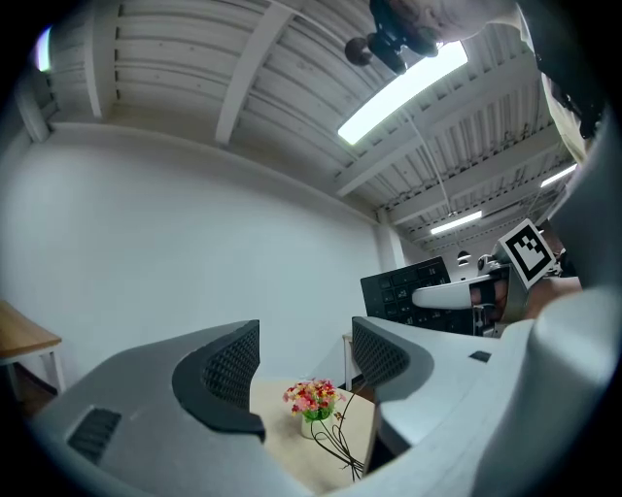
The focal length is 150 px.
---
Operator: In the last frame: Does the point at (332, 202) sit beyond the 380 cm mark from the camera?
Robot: no
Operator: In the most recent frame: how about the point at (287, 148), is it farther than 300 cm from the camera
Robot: no
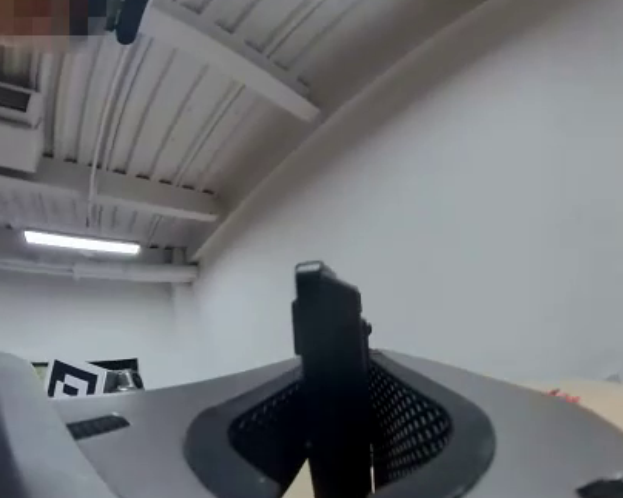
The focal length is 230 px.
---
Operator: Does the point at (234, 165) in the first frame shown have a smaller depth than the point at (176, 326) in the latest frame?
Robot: yes
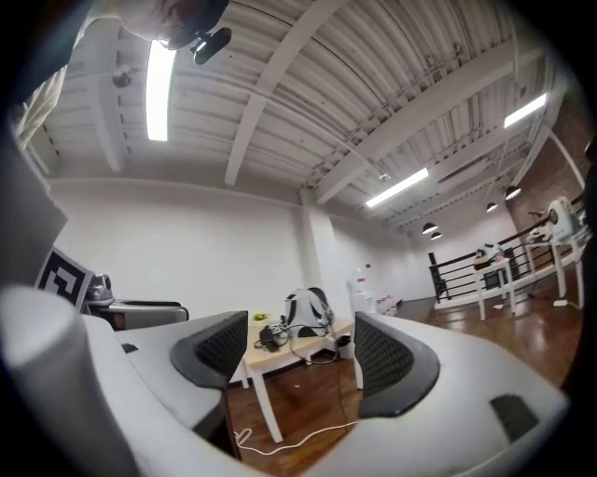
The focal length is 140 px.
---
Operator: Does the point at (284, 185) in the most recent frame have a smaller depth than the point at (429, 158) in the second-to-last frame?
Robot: no
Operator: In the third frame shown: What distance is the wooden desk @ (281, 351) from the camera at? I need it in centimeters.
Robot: 79 cm
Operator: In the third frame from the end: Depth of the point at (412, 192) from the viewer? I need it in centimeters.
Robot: 247 cm
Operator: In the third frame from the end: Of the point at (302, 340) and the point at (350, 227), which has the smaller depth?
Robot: the point at (302, 340)
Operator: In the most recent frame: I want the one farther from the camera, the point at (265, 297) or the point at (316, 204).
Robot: the point at (316, 204)
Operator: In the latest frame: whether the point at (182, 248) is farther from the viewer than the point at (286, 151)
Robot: no
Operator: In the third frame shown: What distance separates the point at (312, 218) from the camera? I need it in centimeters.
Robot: 249 cm
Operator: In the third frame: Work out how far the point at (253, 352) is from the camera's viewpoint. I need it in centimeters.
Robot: 80 cm
